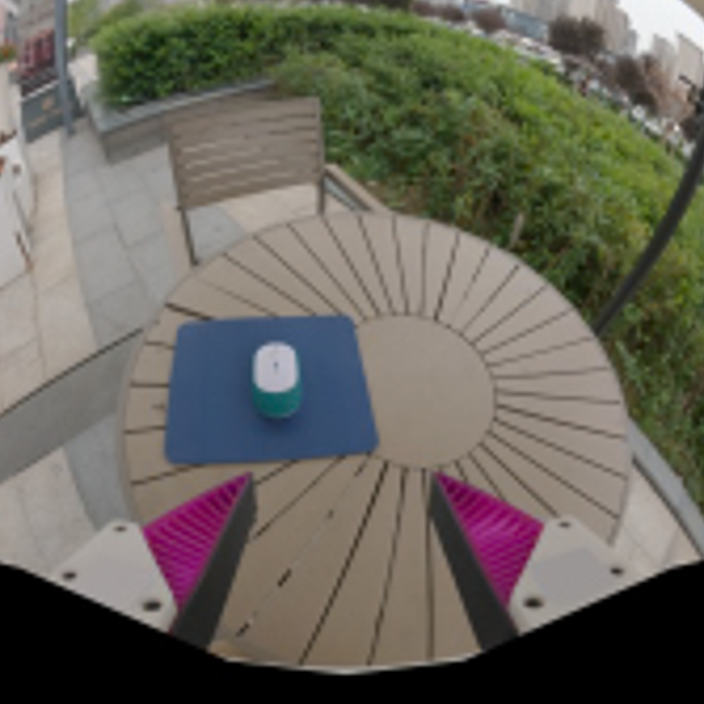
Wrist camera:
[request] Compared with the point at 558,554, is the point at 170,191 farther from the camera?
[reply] Yes
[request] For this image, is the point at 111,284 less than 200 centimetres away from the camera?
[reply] Yes
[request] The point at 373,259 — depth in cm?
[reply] 63.4 centimetres.
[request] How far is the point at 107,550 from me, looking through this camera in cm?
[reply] Maybe 7.9 centimetres.
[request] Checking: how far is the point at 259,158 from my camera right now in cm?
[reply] It's roughly 95.3 centimetres from the lens.
